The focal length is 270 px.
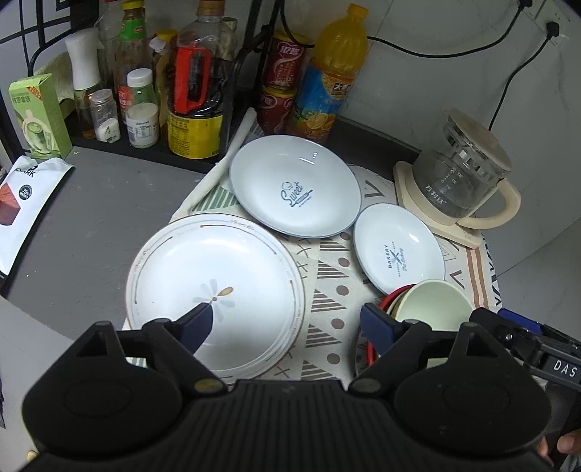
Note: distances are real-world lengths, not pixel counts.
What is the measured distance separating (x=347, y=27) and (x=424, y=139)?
32.7cm

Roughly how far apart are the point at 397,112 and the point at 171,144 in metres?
0.44

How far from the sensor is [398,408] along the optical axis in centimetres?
4.9

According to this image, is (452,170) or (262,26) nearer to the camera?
(262,26)

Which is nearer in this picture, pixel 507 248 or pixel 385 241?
pixel 385 241

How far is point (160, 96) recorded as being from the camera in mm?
349

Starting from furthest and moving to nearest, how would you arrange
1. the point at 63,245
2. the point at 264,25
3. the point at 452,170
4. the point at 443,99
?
1. the point at 443,99
2. the point at 452,170
3. the point at 264,25
4. the point at 63,245

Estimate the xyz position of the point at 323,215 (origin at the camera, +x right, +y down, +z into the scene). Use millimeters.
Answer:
(58, -44, 422)

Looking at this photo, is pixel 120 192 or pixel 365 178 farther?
pixel 365 178

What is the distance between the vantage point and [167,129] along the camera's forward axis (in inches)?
14.31

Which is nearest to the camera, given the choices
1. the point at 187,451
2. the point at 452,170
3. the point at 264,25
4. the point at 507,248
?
the point at 187,451

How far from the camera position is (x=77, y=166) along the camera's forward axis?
1.178 feet

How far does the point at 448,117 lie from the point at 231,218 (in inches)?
15.81

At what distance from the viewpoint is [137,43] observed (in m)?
0.28

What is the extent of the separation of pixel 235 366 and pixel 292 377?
7.2 centimetres

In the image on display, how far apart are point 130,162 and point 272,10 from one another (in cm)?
35.6

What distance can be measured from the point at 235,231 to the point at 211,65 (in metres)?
0.23

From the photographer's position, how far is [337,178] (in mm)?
445

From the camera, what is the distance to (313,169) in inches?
17.90

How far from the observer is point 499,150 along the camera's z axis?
14.18 inches

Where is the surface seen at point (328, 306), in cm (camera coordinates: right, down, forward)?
(5.5, 8.4, 34.9)

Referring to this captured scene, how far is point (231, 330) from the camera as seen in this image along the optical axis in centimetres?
29.8

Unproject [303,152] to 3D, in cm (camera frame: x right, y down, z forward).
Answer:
(2.8, -15.9, 45.5)
